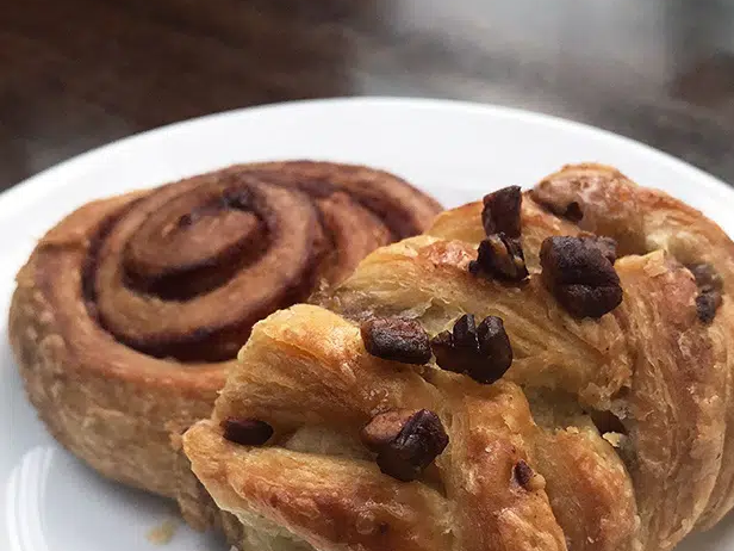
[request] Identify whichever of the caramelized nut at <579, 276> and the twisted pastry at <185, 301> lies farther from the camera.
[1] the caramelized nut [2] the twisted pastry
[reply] 2
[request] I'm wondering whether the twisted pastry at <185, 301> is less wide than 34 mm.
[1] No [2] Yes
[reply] 1
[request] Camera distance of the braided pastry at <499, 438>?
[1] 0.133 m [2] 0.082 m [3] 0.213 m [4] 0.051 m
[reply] 3
